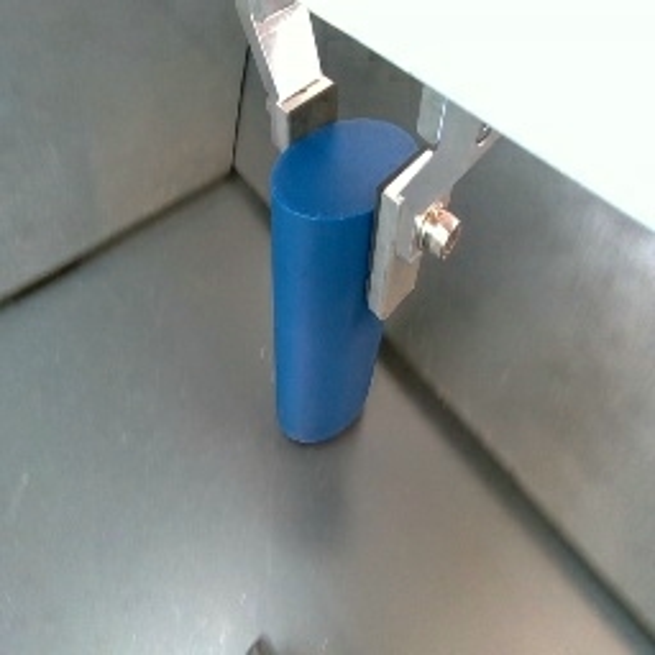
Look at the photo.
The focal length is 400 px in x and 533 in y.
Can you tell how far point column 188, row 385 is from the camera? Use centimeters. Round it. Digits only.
21
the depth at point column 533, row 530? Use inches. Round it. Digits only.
7
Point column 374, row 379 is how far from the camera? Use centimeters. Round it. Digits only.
22
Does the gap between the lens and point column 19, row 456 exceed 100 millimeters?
Yes.
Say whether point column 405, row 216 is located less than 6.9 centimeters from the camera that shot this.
No.
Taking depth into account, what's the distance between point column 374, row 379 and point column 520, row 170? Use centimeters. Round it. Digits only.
11
